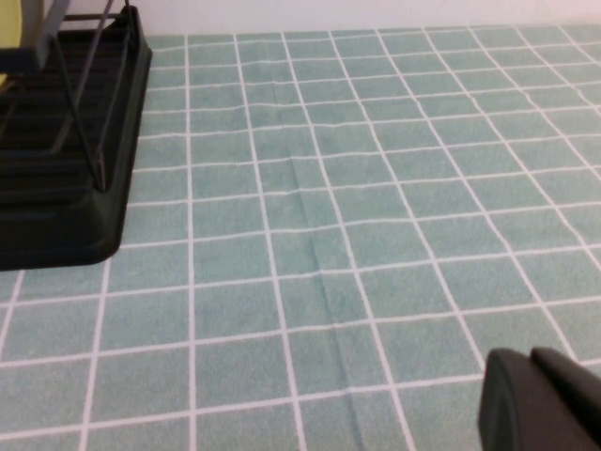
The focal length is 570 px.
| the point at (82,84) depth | 329 mm |
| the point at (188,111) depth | 483 mm |
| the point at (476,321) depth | 329 mm |
